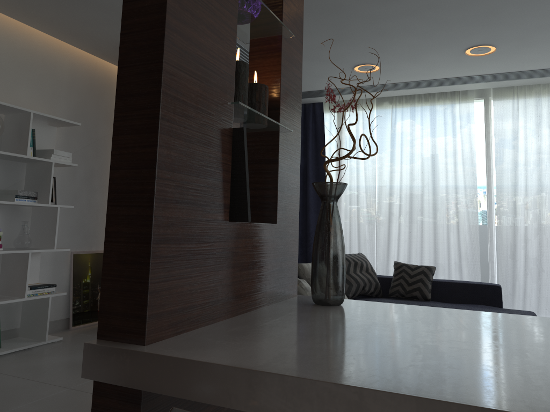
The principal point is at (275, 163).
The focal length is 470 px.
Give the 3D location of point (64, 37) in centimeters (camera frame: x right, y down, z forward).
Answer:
(-183, -109, 412)

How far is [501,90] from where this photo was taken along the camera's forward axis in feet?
17.0

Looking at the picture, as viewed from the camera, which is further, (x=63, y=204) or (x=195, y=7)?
(x=63, y=204)

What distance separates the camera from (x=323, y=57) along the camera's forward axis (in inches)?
174

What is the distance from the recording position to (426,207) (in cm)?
540

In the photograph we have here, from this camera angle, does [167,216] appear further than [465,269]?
No

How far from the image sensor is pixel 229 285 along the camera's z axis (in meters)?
1.08

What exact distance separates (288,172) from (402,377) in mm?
811

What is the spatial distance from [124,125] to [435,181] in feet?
16.2

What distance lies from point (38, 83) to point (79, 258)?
5.36 feet

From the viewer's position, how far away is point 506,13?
3.42 metres

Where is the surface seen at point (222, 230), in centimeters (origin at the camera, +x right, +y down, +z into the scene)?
(-12, 15, 106)

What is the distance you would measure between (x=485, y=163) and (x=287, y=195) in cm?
449

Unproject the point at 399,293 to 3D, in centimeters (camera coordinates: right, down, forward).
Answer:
(119, 125, 455)

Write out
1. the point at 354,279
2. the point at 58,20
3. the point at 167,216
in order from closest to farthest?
the point at 167,216
the point at 58,20
the point at 354,279

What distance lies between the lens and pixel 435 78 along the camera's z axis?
491 cm

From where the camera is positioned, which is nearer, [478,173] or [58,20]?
[58,20]

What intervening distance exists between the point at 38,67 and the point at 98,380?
3.92 metres

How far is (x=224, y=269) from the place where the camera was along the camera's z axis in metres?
1.07

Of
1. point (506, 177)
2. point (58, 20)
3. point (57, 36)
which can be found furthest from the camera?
point (506, 177)

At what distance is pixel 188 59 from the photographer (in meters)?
0.96

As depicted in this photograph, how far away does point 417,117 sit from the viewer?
5.58m

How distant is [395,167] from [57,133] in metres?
3.64
